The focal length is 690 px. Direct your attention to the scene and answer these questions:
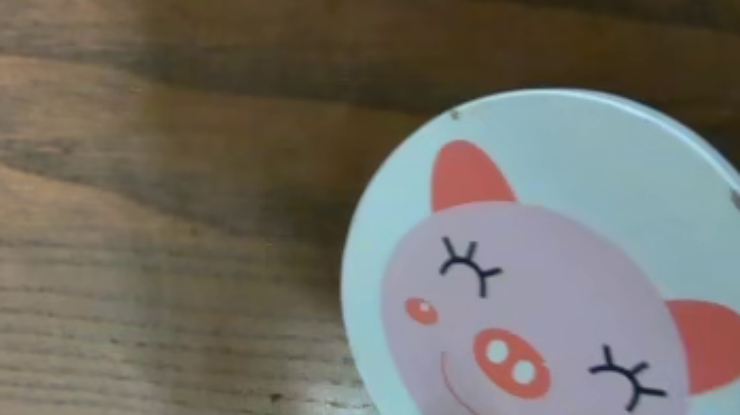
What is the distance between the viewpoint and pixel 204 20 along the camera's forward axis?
0.092 meters

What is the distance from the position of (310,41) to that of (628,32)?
39 millimetres

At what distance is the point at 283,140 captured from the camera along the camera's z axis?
0.308 ft

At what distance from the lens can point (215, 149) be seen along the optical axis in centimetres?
9.6

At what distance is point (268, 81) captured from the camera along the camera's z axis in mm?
92

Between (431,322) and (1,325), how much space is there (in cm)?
7.6

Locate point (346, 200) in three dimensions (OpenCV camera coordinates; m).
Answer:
(-0.003, -0.001, 0.094)

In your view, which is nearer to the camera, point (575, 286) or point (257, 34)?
point (575, 286)

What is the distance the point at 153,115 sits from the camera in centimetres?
9.7

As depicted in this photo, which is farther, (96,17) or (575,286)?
(96,17)

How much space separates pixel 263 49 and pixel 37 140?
38 mm

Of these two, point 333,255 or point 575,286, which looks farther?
point 333,255

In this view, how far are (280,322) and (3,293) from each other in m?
0.047

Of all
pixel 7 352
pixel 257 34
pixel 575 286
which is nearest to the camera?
pixel 575 286

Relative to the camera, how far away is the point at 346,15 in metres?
0.088

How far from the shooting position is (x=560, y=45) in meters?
0.083

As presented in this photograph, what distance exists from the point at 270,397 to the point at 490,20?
64mm

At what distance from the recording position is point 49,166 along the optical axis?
0.336 feet

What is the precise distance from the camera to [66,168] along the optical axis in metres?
0.102

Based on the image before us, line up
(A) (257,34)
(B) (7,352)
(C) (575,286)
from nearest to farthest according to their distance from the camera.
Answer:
(C) (575,286) → (A) (257,34) → (B) (7,352)

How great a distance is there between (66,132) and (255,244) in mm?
32

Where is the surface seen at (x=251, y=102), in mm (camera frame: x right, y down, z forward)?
(-16, -14, 93)

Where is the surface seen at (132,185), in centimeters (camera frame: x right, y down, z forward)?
(-3.4, -0.3, 10.1)
